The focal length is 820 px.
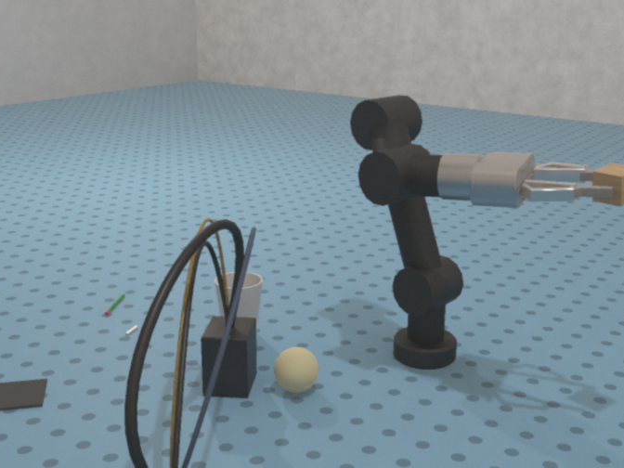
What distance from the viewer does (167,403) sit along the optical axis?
47.16 inches

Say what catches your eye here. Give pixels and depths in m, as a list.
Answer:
- ball (296,370): 1.195 m
- tile (15,396): 1.208 m
- cube (619,183): 1.029 m

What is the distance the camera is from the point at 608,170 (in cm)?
104.9

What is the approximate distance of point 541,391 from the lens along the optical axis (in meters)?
1.235

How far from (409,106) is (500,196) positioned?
0.274m

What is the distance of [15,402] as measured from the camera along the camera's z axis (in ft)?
3.904

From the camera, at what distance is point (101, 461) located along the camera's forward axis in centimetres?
105.4

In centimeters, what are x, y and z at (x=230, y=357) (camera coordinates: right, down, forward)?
(-11.7, 17.9, 119.3)

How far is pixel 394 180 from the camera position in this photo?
1.151 m

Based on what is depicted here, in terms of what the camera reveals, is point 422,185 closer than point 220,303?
Yes

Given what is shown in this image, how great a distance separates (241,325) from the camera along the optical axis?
48.35 inches

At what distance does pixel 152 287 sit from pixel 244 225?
45.7 centimetres

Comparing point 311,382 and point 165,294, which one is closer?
point 165,294

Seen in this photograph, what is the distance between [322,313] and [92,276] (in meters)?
0.507

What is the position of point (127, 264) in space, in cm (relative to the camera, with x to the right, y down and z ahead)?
(-39.4, 6.4, 177.3)

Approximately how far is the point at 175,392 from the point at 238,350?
0.231 meters

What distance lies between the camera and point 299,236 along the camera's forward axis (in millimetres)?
1970

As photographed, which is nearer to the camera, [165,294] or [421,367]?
[165,294]
